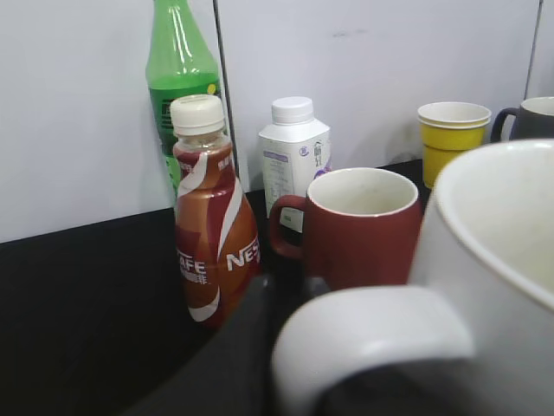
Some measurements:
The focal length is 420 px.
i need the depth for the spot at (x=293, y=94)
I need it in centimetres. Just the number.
48.1

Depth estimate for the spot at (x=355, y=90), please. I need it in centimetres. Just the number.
50.4

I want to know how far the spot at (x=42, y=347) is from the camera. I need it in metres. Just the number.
0.294

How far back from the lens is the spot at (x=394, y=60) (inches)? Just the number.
19.9

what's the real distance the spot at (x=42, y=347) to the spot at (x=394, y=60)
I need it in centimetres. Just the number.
45.1

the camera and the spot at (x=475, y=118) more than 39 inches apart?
No

